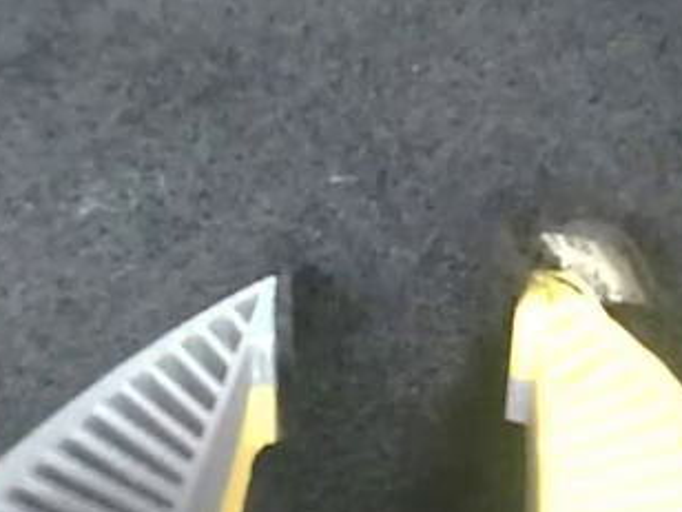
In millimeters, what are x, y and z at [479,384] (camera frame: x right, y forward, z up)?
(17, 125, -16)

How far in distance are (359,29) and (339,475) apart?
55mm

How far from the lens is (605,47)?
113mm

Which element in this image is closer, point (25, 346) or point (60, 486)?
point (60, 486)

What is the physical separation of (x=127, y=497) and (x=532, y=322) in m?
0.05

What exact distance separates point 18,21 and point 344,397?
0.06 meters

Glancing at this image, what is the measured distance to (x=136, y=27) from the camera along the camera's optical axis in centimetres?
11.0

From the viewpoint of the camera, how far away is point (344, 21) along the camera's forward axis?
0.11 m

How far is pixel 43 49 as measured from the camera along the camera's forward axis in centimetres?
11.1

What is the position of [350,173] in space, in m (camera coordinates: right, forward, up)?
(0.001, 0.116, 0.009)

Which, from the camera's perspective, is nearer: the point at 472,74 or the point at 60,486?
the point at 60,486

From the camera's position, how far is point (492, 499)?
13.0 cm

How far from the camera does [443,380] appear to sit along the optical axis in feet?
0.41

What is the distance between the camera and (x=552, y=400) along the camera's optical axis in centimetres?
10.3

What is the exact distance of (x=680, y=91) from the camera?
11.4 cm

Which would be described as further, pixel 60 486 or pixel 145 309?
pixel 145 309

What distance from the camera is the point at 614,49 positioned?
0.370ft

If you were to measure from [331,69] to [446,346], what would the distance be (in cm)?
3.6

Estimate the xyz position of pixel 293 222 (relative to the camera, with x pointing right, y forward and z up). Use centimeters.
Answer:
(-0.6, 11.8, 0.4)
